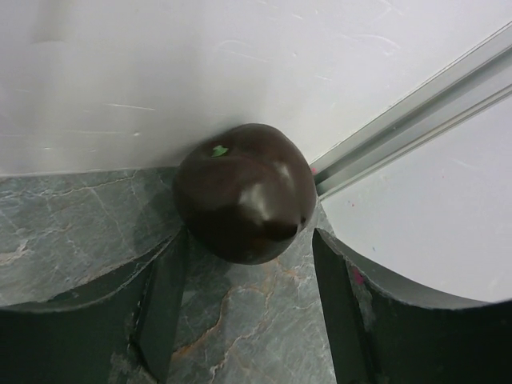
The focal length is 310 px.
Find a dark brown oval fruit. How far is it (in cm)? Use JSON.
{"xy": [244, 192], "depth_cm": 12.5}
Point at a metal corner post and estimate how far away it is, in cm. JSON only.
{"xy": [416, 112], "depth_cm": 21.2}
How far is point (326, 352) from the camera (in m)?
0.182
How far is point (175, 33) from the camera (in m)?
0.095
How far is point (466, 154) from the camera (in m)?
0.209
